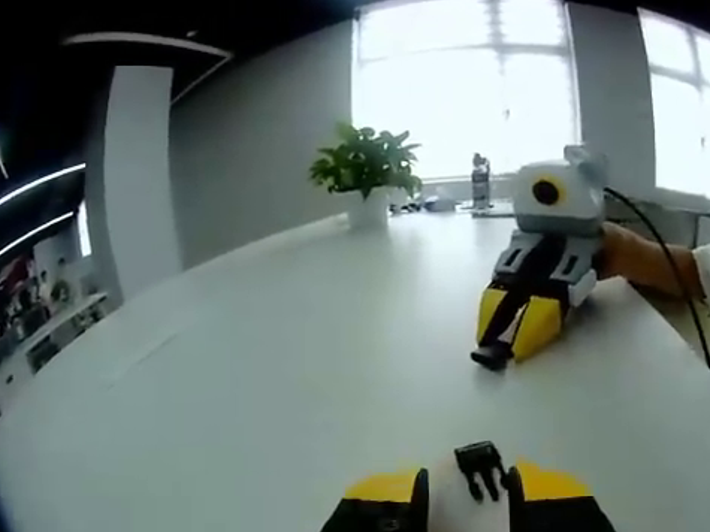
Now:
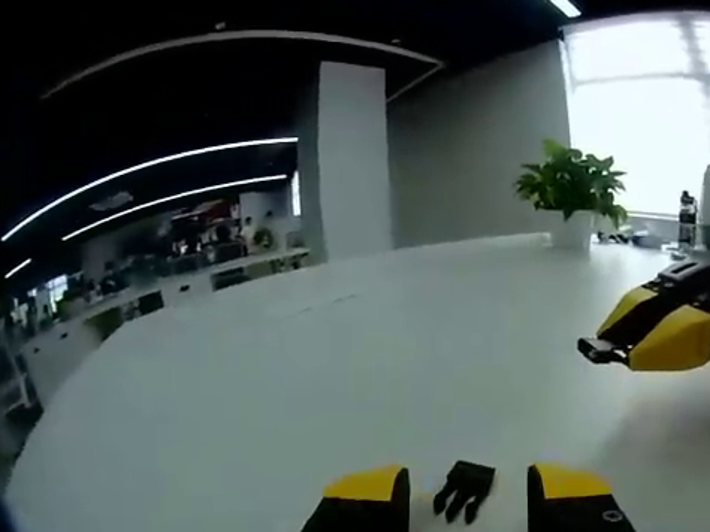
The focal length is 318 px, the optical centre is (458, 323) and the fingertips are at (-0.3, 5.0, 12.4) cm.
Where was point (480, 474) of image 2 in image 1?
[481, 451]
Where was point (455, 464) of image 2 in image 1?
[454, 455]
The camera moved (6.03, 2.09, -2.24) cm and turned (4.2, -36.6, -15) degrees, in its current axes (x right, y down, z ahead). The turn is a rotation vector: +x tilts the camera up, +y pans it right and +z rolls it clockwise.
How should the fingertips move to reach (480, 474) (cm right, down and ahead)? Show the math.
Same point in image 1: (481, 451)
Lens distortion: small
Corrected for the turn = (481, 451) rotated by (-4.2, 36.6, 15) degrees = (678, 553)
Disparity in x = 678 - 480 = 198 px
Pixels from centre = 678 - 458 = 220 px
Depth = (focal length · move right - pixels from centre · move ahead) / disparity = (318 · 6.03 - 220 · (-2.24)) / 198 = (1917.54 - (-492.8)) / 198 = 2410.34 / 198 = 12.2 cm
Right of the camera ≈ 0.9 cm
Down from the camera ≈ 6.3 cm
Offset = (right, down, depth) - fingertips = (0.9, 6.3, 12.2) - (-0.3, 5.0, 12.4) = (1.2, 1.3, -0.2) cm
Would the fingertips close on that exact spot? maybe
